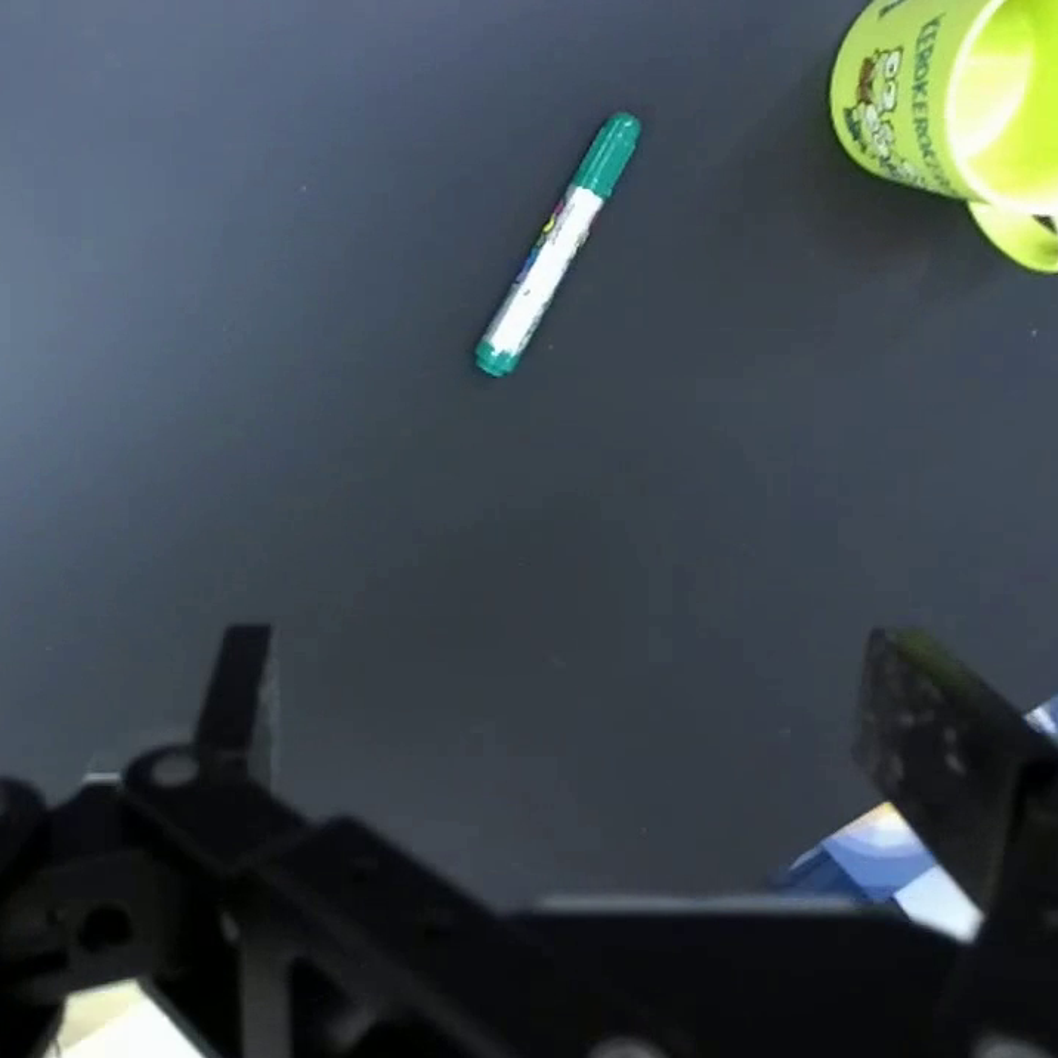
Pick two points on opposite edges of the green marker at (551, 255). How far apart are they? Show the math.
Real span ≈ 12.0 cm
Endpoints: (486, 373), (629, 116)
Span in the image = sqrt((629 - 486)^2 + (373 - 116)^2) = 294 px
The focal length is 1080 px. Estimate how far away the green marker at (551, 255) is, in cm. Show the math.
Depth = focal length * real span / span in the image = 1080 * 12.0 / 294 = 44.1 cm
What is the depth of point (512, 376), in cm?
50.2
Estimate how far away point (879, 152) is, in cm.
43.6
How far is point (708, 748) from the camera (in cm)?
59.5
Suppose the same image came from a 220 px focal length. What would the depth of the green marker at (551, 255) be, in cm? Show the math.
Depth = focal length * real span / span in the image = 220 * 12.0 / 294 = 9.0 cm
